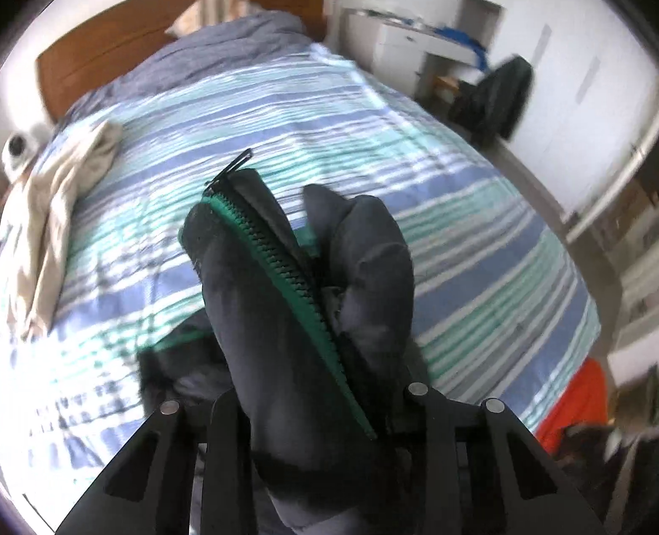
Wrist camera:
The direct distance between the dark bag seen at (496, 100) and the striped bed seen at (290, 121) works out to 144.0 centimetres.
The camera is separated from the dark bag seen at (496, 100) by 114.8 centimetres.
Taking depth into account, the spot at (454, 114) and the spot at (166, 156) are 182.0 centimetres apart.
The z-distance from the camera to the spot at (175, 305) is 33.3 centimetres.
The striped bed seen at (290, 121) appears at a camera distance of 62.3 centimetres.
